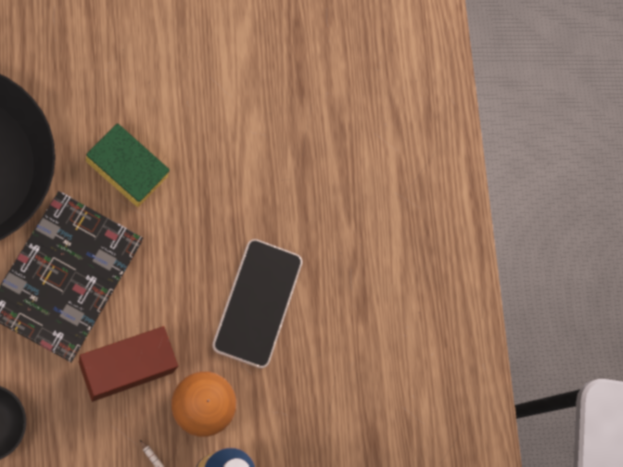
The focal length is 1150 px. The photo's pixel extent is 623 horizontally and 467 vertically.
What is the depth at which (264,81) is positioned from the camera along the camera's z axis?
155.2cm

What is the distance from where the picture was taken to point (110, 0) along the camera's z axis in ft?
5.027

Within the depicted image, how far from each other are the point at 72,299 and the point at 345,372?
1.177 feet

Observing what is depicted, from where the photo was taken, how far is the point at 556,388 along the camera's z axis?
245.5cm

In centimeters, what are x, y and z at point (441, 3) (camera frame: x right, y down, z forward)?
(18.5, -32.8, 163.8)

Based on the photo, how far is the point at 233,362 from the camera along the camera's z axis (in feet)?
4.767

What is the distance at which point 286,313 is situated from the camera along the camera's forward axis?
4.866ft

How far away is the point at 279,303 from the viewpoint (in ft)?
4.841

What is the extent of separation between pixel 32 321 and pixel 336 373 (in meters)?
0.387

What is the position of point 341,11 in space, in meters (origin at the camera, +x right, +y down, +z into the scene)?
(0.042, -0.309, 1.601)

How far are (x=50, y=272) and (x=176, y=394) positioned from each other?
21.7cm

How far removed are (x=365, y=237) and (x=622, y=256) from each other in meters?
1.203

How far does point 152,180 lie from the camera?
1.455 metres

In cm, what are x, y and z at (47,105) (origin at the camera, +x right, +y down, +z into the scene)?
(-34.1, -16.6, 148.0)

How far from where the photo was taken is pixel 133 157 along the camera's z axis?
1457mm

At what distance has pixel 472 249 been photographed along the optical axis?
1559 mm

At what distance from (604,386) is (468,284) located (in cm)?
56.0
